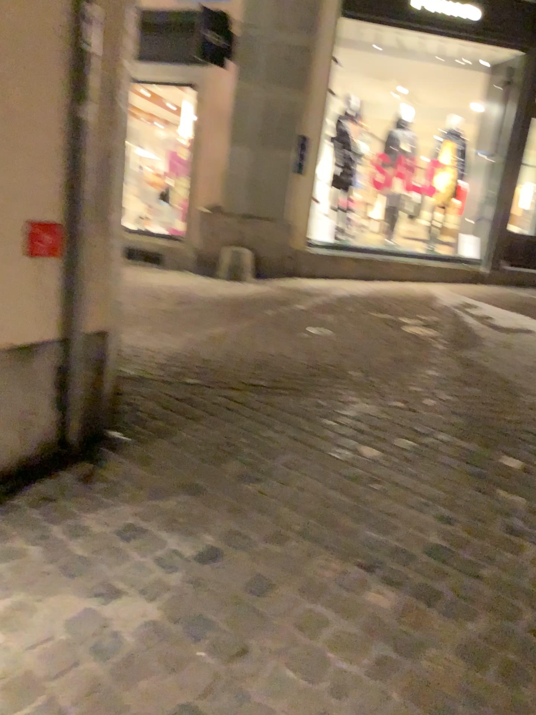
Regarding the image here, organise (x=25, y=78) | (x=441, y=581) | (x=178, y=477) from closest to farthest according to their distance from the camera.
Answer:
(x=441, y=581) < (x=25, y=78) < (x=178, y=477)

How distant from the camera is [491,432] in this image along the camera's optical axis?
9.12 ft

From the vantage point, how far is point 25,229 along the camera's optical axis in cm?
204

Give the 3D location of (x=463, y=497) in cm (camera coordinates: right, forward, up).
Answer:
(73, 220, -55)

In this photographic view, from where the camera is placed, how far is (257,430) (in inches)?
102

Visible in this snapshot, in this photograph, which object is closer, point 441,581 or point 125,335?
point 441,581

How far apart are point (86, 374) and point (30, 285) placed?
48 centimetres

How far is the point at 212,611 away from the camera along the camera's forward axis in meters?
1.61

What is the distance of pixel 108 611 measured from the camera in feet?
5.16

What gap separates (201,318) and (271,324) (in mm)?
547

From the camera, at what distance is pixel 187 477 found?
7.22 feet

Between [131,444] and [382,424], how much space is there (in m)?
1.14

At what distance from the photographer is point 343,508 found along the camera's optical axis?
6.82ft

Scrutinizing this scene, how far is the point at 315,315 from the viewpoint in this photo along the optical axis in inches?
196

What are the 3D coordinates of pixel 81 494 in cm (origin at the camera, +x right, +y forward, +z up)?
(-64, 206, -50)

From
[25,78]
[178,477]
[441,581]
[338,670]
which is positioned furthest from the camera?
[178,477]

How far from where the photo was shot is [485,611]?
167 cm

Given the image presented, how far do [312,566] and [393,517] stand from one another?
405mm

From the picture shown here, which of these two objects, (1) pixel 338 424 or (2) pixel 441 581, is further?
(1) pixel 338 424

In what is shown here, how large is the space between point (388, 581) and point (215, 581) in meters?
0.51

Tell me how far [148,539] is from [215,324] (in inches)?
107

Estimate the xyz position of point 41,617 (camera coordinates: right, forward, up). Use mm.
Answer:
(-584, 1540, -694)
